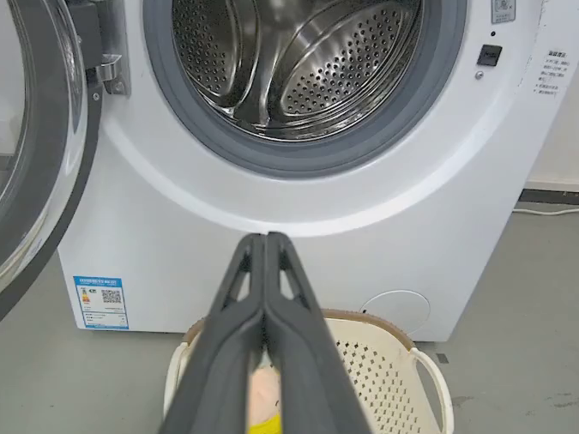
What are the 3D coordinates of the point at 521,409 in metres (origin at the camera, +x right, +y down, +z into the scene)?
(0.360, 0.301, 0.653)

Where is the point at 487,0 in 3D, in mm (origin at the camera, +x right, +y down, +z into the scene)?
(204, -224, 436)

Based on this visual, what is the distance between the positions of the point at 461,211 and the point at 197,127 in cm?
35.3

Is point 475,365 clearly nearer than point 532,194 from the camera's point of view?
Yes

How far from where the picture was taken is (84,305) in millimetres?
612

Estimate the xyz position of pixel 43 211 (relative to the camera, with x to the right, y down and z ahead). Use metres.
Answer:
(-0.181, -0.004, 0.298)

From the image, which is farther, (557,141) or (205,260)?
(557,141)

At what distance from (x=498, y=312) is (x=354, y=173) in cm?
50.4

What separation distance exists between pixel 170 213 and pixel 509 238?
2.878 ft

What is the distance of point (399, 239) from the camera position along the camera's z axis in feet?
1.89

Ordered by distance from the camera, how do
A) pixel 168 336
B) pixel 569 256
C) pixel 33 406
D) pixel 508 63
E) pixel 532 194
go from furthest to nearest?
1. pixel 532 194
2. pixel 569 256
3. pixel 168 336
4. pixel 33 406
5. pixel 508 63

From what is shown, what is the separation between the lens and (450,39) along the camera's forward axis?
0.45 meters

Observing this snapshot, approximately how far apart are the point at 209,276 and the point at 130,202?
15.3cm

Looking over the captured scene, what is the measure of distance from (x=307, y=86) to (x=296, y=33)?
104mm

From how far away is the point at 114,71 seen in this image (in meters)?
0.43

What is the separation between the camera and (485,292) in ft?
2.88

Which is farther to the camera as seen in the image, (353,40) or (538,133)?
(353,40)

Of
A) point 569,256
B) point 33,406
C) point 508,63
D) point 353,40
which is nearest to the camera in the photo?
point 508,63

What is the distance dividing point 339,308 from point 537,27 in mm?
435

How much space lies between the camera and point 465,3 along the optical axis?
435 millimetres

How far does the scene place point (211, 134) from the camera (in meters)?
0.50

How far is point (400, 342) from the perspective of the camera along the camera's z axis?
1.782 ft

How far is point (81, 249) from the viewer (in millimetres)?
555
